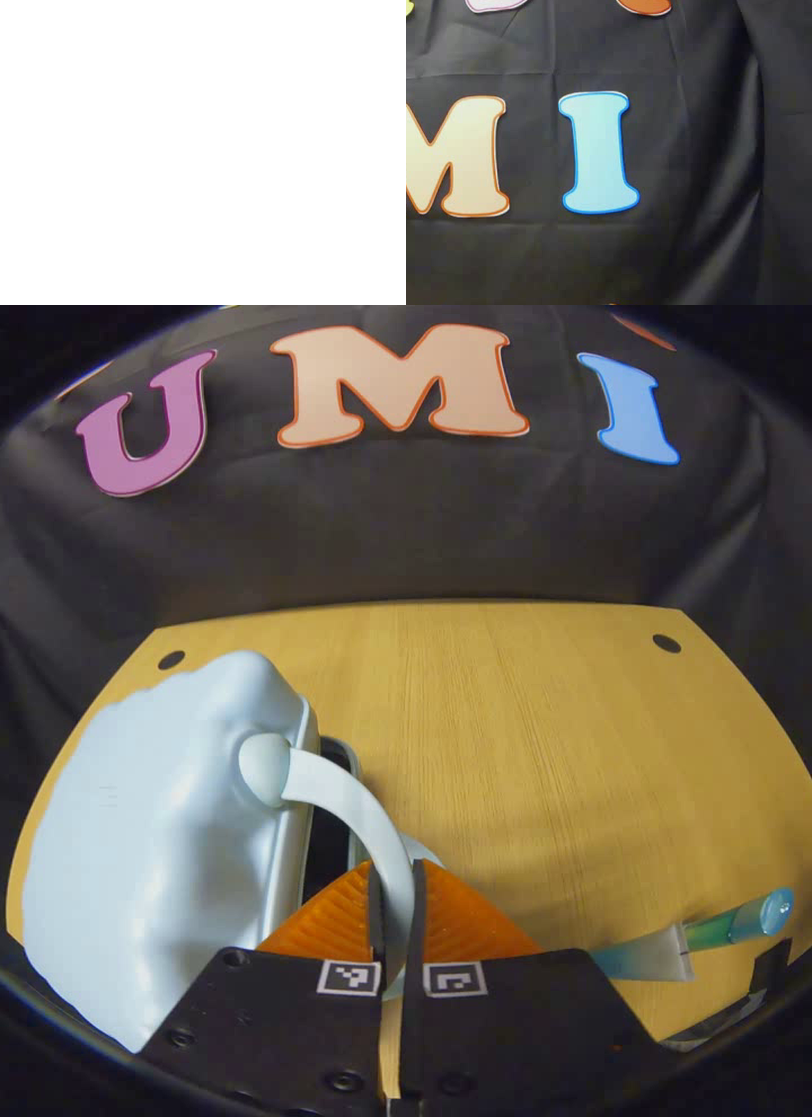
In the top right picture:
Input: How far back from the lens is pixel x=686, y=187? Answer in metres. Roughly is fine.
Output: It's about 0.76 m away.
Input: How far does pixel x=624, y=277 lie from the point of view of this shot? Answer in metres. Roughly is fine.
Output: It's roughly 0.69 m from the lens.
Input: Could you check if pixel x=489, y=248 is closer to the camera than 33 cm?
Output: no
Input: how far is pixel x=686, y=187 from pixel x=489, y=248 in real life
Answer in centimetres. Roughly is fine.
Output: Around 48 cm, point to point.
